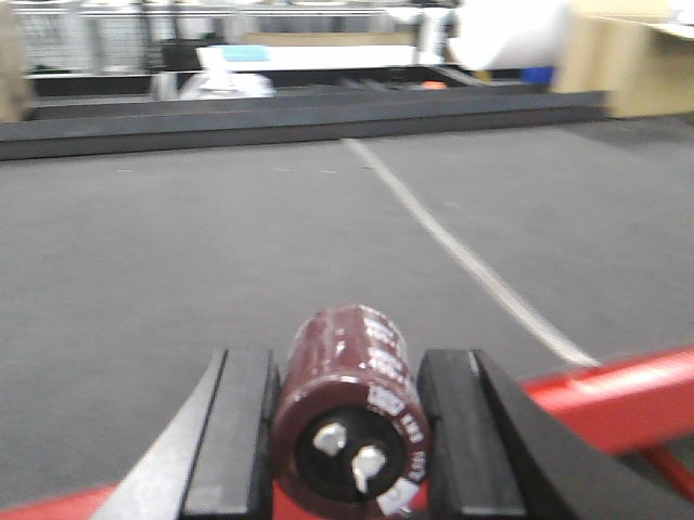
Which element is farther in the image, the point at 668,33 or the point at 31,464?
the point at 668,33

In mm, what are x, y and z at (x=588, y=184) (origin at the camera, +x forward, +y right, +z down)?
(1046, 476, -116)

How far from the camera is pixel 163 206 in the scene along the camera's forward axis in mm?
928

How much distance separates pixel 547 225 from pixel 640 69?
807 millimetres

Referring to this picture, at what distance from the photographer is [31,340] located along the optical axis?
1.998 feet

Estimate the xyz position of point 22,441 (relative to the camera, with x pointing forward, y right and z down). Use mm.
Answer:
(482, -286, 176)

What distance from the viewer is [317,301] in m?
0.68

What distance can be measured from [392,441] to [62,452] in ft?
1.55

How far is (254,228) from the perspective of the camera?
86.4 centimetres

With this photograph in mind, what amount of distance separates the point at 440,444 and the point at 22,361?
2.013 feet

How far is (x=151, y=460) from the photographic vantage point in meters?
0.08

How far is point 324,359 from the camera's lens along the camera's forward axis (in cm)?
11.0

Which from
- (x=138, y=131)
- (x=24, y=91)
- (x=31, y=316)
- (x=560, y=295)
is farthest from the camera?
(x=138, y=131)

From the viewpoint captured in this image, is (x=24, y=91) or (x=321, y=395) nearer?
(x=321, y=395)

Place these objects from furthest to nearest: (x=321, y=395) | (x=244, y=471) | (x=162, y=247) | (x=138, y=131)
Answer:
1. (x=138, y=131)
2. (x=162, y=247)
3. (x=321, y=395)
4. (x=244, y=471)

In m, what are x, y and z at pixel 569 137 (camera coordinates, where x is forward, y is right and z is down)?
(1.324, 0.557, -0.264)

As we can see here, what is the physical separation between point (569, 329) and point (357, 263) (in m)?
0.29

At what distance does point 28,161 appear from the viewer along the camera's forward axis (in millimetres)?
1110

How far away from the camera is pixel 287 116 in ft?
4.04

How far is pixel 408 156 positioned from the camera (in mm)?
1179

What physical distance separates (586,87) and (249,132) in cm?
98.9

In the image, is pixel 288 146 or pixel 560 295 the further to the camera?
pixel 288 146

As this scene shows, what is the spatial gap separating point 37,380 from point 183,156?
0.69m
